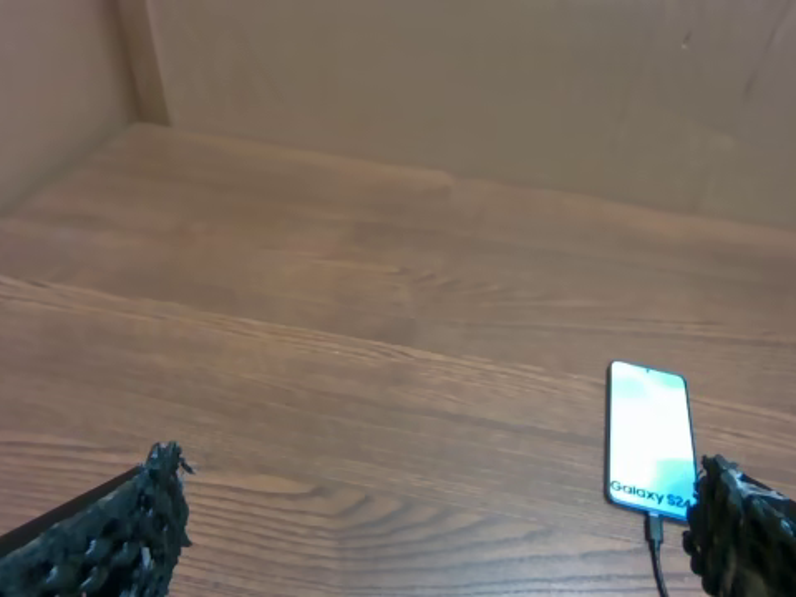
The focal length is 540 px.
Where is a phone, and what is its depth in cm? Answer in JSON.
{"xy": [649, 408], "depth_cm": 50.1}
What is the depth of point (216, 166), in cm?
76.1
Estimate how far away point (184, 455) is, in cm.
42.3
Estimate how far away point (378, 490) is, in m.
0.419
